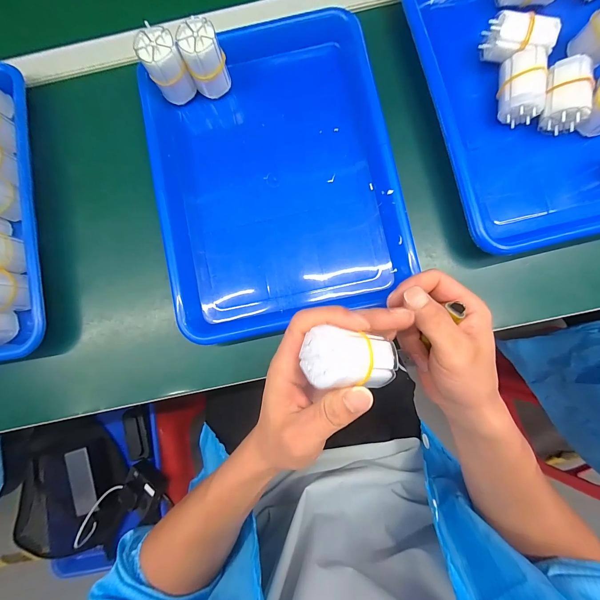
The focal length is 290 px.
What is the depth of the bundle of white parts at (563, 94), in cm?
29.2
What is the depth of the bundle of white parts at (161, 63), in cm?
31.4
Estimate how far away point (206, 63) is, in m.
0.294
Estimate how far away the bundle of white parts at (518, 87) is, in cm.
30.3
